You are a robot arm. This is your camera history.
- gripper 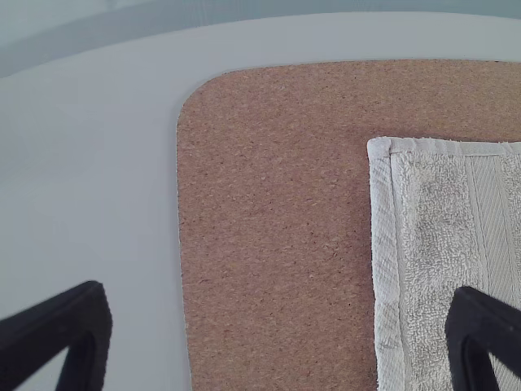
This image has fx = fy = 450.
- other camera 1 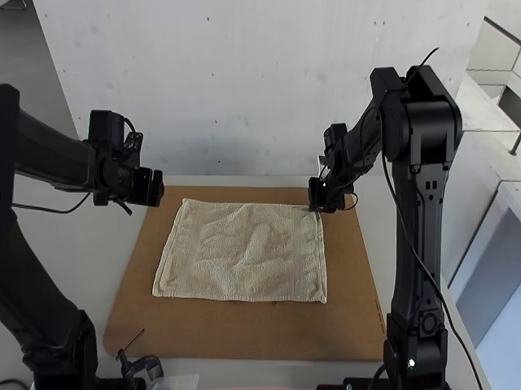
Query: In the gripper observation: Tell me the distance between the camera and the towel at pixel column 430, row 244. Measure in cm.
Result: 22.5
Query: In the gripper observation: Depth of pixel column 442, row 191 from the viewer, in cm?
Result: 23.5
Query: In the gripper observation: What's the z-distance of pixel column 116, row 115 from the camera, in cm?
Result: 26.0
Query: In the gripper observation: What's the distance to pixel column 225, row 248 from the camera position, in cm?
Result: 22.9
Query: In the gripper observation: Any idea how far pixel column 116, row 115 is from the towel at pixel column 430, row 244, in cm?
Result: 20.1
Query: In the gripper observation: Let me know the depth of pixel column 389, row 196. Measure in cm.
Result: 23.1
